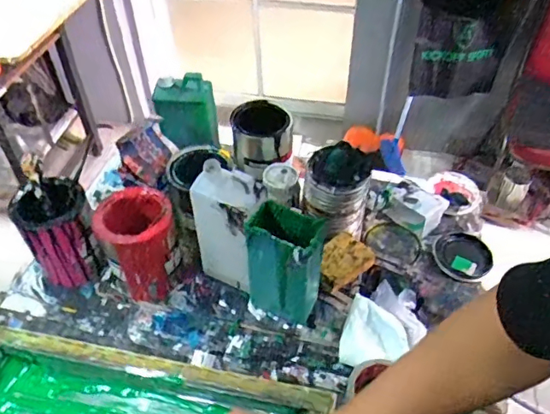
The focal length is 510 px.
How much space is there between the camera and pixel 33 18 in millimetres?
1943

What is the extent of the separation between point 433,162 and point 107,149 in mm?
1514

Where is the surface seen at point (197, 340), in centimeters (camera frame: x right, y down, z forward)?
(-11.8, 20.3, 77.0)

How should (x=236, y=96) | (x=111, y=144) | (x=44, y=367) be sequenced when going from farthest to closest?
(x=236, y=96) > (x=111, y=144) > (x=44, y=367)

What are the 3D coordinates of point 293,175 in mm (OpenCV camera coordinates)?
(31, -52, 855)

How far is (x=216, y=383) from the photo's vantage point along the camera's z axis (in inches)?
25.49

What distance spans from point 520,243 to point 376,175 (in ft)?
4.137

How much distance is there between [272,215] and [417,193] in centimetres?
32.5

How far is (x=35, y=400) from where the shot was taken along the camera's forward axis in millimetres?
697

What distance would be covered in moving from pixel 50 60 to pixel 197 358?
5.948ft

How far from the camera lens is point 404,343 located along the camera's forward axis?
0.708 m

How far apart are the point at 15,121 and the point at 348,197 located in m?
1.701

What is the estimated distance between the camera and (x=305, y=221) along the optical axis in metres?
0.699

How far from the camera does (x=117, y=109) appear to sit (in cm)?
242.5

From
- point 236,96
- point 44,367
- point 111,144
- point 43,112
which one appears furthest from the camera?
point 236,96

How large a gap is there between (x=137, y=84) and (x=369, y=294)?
190.8 cm

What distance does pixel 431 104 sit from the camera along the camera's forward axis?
7.018ft

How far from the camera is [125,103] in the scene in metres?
2.419

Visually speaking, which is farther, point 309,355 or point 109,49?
point 109,49

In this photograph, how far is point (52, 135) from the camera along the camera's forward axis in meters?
2.146

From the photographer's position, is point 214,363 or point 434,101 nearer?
point 214,363

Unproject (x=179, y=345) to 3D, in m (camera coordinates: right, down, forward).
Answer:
(-0.145, 0.211, 0.767)
